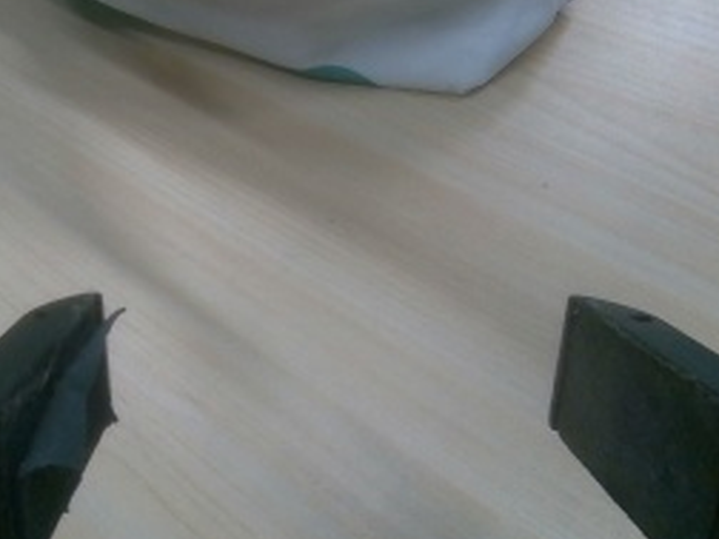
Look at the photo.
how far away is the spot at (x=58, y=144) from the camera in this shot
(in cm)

Roughly 19.0cm from the viewpoint.

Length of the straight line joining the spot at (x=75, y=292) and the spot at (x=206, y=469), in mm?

Around 63mm.

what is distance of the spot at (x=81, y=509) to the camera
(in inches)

It's about 5.0in away.

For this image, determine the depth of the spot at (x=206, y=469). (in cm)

Close to 13.5cm.

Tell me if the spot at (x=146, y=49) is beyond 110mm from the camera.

yep

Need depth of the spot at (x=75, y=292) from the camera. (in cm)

Depth: 15.9cm.

